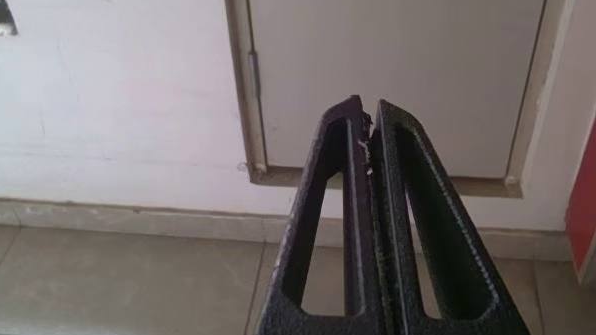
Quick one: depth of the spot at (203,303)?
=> 1.38 m
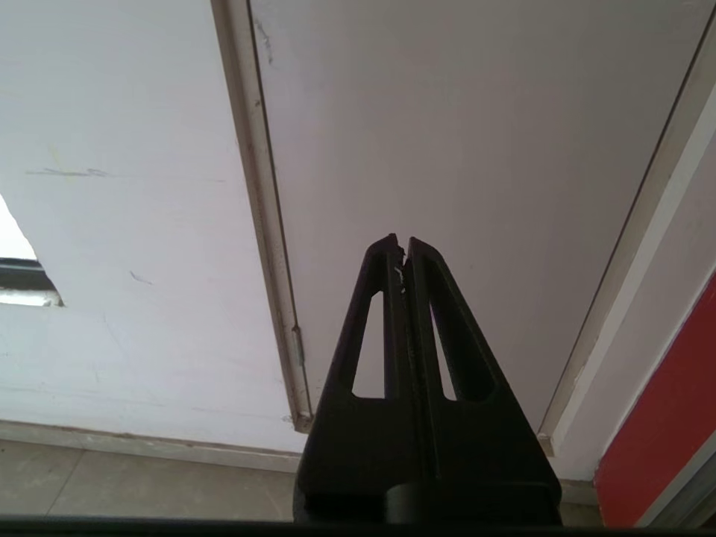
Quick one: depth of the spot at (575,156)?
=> 0.63 m
